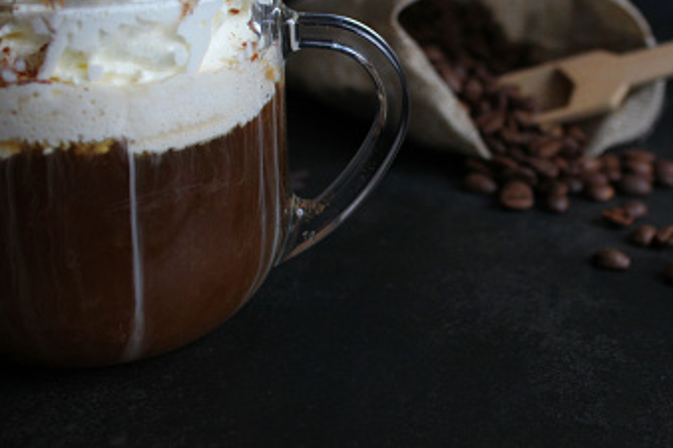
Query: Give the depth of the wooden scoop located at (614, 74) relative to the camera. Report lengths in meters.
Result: 0.669 m.
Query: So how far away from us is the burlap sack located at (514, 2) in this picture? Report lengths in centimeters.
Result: 71.6 cm.
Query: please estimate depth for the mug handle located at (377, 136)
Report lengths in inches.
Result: 20.8 in.
